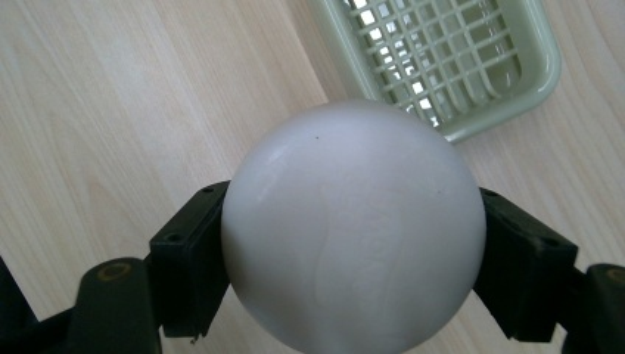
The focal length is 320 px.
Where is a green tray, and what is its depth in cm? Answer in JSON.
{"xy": [454, 59], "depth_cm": 15.8}
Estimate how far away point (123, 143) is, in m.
0.177
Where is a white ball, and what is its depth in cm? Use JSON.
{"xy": [354, 224], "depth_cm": 6.7}
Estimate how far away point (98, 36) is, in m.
0.172
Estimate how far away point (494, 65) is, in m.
0.156
